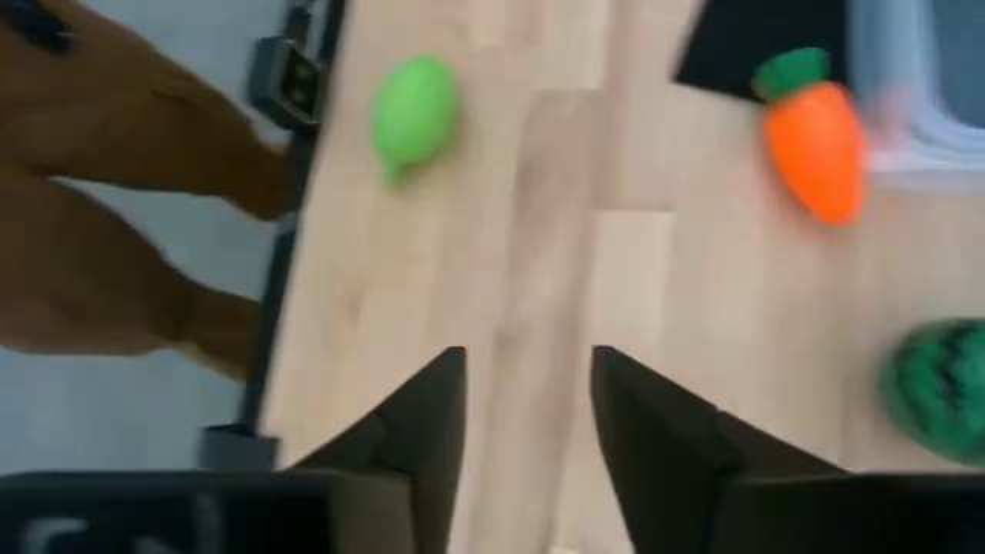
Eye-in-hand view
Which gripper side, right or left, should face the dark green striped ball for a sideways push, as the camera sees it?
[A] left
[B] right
B
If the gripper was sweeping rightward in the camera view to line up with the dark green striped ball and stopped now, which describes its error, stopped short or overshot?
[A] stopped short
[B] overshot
A
